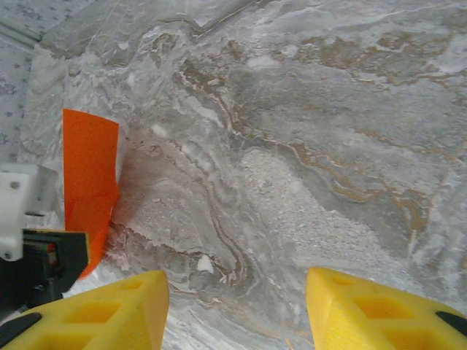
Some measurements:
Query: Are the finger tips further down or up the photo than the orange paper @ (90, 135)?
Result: Down.
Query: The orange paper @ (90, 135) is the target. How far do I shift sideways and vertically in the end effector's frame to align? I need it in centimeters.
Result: 16.7 cm to the left, 2.6 cm down.
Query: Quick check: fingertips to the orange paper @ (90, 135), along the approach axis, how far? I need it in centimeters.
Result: 24.8 cm.
